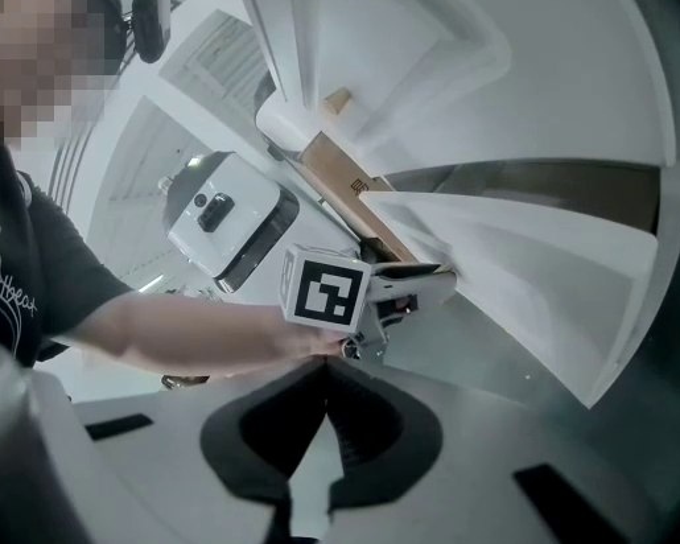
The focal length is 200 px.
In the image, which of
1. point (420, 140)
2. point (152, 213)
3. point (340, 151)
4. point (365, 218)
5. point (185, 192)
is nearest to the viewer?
point (420, 140)

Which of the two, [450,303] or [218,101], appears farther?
[218,101]

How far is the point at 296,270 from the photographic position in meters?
0.160

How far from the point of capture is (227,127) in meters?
1.126

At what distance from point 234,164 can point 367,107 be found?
756 millimetres

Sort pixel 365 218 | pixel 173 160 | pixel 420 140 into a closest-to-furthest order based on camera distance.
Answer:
pixel 420 140, pixel 365 218, pixel 173 160

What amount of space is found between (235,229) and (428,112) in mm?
764

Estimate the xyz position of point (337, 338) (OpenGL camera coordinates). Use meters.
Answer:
(-0.003, -0.075, -0.216)

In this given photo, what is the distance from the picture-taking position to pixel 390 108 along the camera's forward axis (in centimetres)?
13.3

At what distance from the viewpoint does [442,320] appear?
0.626 m

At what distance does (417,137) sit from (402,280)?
138mm

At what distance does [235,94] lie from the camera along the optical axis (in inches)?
77.73

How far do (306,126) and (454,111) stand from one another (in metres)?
0.710

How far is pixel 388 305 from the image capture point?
197 millimetres

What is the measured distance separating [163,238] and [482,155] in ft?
16.666

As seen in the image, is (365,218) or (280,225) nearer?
(365,218)

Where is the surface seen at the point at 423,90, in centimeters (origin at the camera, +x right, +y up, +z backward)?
(5.4, 11.3, -9.3)

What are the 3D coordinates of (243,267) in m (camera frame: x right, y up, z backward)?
(-0.384, 0.017, -0.739)

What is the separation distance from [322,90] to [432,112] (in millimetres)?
145

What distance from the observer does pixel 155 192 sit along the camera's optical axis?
2210mm

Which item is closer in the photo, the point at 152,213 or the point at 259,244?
the point at 259,244

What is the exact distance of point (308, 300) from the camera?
0.544 feet

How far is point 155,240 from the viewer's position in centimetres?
309.0
